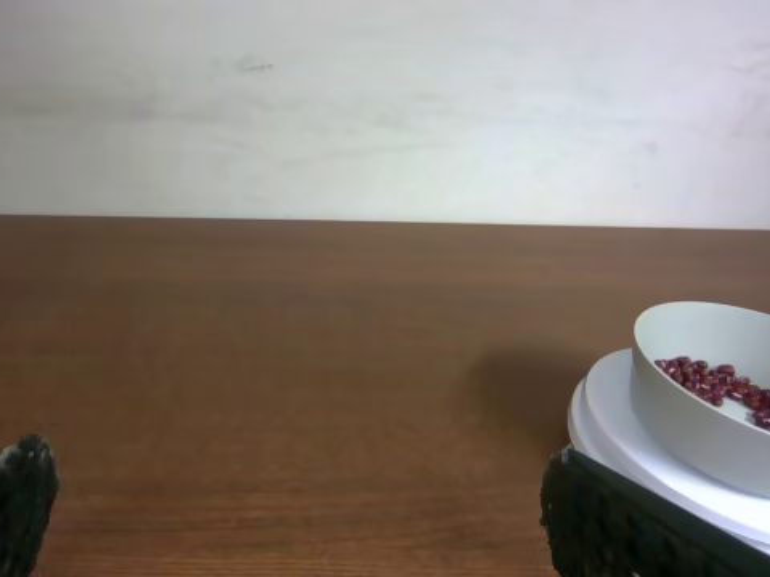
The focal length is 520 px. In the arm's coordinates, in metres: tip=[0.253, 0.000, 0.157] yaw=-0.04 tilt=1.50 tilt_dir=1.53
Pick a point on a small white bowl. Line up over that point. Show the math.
Small white bowl: pixel (765, 464)
Spot straight below the gripper: below the image
Gap right in the image ≈ 0.203 m
Gap up in the image ≈ 0.094 m
Image right, in the arm's axes = (cos(yaw), sin(yaw)) = (cos(-0.04), sin(-0.04)) = (0.999, -0.040)
Image up, in the arm's axes = (-sin(yaw), cos(yaw)) = (0.040, 0.999)
Move = gap right × image right + gap up × image up = 0.203 × (0.999, -0.040) + 0.094 × (0.040, 0.999) = (0.207, 0.086) m
Goal = tip + move = (0.253, 0.000) + (0.207, 0.086) = (0.460, 0.086) m
Distance to move = √(0.207² + 0.086²) = 0.224 m
Already lined up (within 0.02 m)? 0.224 ≥ 0.02, so no
